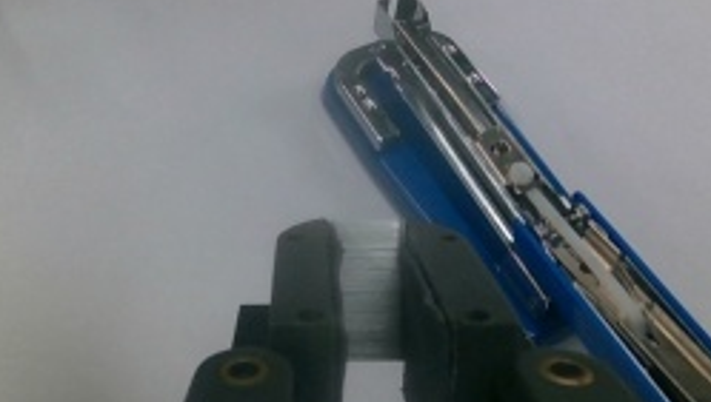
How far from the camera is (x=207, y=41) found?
27.2cm

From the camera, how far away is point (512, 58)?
10.75 inches

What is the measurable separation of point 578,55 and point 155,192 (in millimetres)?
186

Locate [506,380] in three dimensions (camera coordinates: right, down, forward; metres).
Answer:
(0.017, 0.021, 0.071)

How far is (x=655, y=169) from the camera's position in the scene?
243 millimetres

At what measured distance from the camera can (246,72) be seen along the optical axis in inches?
10.30

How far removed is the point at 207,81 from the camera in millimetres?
258

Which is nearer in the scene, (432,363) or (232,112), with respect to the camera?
(432,363)

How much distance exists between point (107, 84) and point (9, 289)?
9.7 cm

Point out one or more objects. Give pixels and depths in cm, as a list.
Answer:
- blue stapler [446, 183]: 21.5 cm

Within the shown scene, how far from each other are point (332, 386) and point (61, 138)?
205 millimetres

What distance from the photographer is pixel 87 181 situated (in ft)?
0.744

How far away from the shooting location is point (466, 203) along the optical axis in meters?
0.209

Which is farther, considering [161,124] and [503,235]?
[161,124]

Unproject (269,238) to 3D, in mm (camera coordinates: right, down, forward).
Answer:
(-30, 13, 217)

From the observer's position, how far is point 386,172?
223 millimetres

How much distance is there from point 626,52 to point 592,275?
13.9 centimetres

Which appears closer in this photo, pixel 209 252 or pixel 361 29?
pixel 209 252
